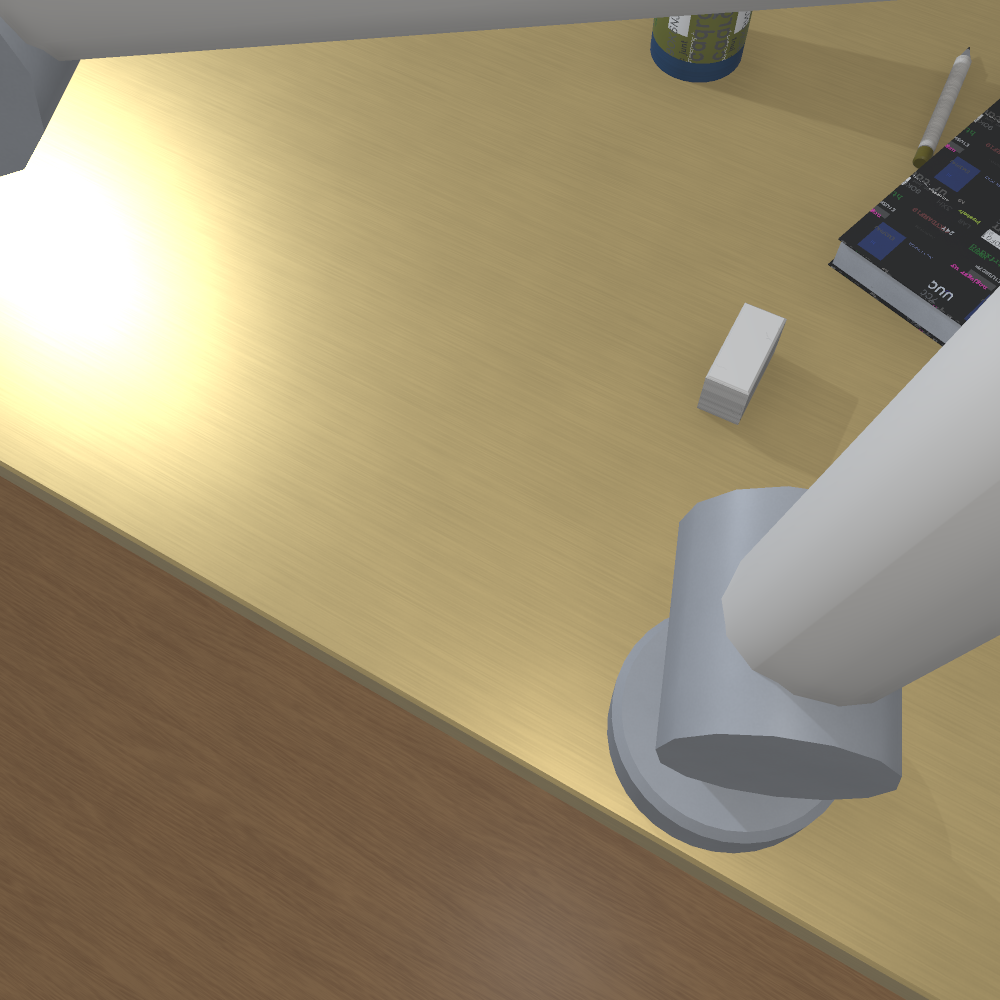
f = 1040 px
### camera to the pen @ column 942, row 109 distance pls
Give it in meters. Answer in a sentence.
The pen @ column 942, row 109 sits 0.645 m from the camera.

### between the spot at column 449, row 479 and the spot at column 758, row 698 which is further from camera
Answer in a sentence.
Ranking the spot at column 449, row 479 and the spot at column 758, row 698 by depth, the farther comes out as the spot at column 449, row 479.

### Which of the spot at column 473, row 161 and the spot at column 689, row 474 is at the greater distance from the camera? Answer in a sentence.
Seen from the camera, of the spot at column 473, row 161 and the spot at column 689, row 474 the further one is the spot at column 473, row 161.

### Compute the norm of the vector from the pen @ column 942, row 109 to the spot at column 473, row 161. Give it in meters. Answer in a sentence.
A straight line from the pen @ column 942, row 109 to the spot at column 473, row 161 would be 0.292 m long.

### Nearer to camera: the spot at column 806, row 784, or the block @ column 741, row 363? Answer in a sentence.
Checking the spot at column 806, row 784 against the block @ column 741, row 363, the one with less depth is the spot at column 806, row 784.

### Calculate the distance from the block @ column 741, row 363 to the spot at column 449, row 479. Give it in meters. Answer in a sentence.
The 3D distance between the block @ column 741, row 363 and the spot at column 449, row 479 comes to 0.162 m.

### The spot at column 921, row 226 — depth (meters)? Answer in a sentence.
The spot at column 921, row 226 sits 0.587 m from the camera.

